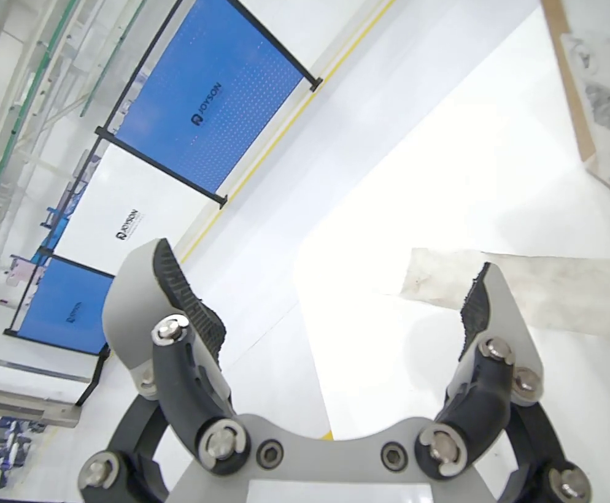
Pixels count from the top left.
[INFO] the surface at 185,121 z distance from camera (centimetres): 246
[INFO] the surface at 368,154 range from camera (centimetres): 147
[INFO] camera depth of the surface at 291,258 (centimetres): 157
